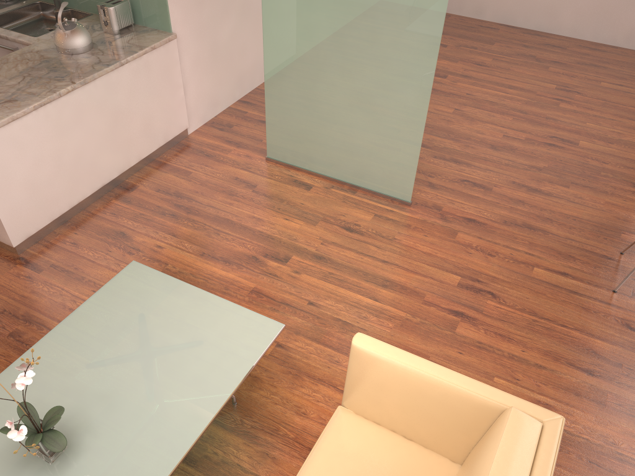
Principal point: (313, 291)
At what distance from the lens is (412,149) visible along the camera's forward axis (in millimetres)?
3986

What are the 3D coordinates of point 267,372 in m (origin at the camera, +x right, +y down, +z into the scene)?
(-0.26, 0.46, 3.12)

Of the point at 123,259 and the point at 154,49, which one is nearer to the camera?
the point at 123,259

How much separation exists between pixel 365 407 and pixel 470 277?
5.46 ft

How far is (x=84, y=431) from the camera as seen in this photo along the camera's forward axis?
2.19 meters

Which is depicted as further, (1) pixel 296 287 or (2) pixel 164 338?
(1) pixel 296 287

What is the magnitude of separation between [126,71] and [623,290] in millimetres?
3820

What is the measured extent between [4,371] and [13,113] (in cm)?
177

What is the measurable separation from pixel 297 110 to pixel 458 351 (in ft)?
7.38

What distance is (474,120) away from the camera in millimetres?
5327

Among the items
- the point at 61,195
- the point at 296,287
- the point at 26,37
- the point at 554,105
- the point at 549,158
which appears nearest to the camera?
the point at 296,287

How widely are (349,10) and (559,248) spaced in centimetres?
221

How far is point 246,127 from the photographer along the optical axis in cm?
510

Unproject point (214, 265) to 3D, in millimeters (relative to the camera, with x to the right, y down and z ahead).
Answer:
(-673, -175, 3737)

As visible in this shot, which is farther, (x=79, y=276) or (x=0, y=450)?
(x=79, y=276)

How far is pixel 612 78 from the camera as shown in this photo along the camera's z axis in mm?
6129

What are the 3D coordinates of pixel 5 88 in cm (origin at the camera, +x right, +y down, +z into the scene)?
(-200, -132, 356)

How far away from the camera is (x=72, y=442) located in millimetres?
2153

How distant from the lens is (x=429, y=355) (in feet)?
10.6

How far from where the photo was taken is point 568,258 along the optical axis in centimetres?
390

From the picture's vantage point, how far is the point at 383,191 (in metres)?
4.34

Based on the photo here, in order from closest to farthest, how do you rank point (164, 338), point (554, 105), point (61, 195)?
1. point (164, 338)
2. point (61, 195)
3. point (554, 105)

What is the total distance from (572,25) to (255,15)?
4223 mm
